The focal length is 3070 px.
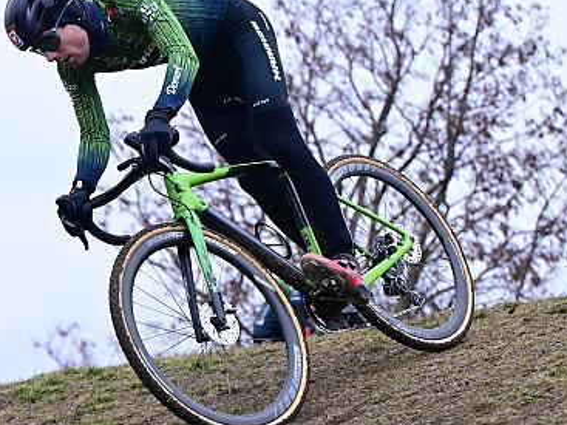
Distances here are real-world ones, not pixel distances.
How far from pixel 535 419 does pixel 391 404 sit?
1.89m

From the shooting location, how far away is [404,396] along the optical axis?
1532 cm

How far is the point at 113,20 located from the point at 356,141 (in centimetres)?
4150

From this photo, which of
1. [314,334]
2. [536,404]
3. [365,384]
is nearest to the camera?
[536,404]

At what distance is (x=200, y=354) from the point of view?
796 inches

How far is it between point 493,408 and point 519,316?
4.32 m

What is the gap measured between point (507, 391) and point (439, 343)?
250cm

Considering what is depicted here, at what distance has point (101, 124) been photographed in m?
15.5

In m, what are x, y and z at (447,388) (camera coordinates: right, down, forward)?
(0.81, 0.87, 15.22)

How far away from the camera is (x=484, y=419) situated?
1376 centimetres

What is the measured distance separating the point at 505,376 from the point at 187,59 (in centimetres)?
226

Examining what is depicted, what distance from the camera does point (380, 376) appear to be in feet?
54.2

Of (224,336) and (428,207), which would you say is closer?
(224,336)

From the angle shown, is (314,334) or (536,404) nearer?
(536,404)

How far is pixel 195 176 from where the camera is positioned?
1511 cm

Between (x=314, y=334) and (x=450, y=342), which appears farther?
(x=314, y=334)

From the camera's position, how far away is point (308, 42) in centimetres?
5800

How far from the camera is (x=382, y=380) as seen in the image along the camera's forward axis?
1627 cm

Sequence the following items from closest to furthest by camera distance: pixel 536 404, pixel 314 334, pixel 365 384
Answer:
pixel 536 404 → pixel 365 384 → pixel 314 334

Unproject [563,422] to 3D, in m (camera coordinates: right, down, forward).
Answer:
(1.18, 0.89, 13.03)

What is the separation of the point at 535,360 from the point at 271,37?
222 centimetres

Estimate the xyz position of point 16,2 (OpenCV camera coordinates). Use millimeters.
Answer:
(-1263, -993, 14475)

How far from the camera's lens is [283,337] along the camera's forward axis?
50.2 ft
